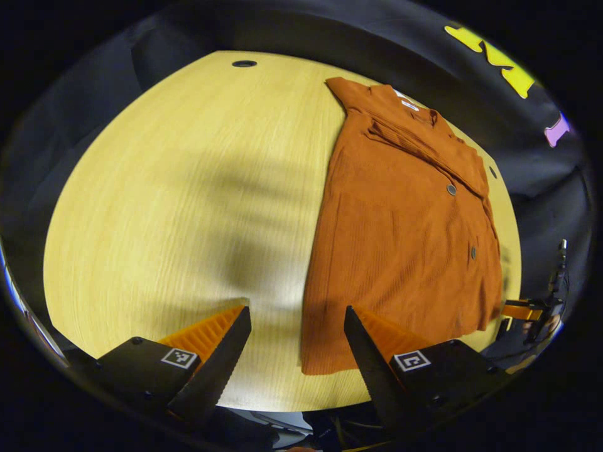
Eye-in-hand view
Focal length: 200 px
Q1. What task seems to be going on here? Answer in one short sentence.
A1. A gripper seems to be folding a garment on a table.

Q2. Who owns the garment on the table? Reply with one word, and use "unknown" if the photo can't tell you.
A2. Unknown

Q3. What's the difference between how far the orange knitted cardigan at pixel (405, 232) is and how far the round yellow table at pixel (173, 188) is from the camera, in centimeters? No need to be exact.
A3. 4

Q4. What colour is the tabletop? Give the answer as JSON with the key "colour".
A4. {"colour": "yellow"}

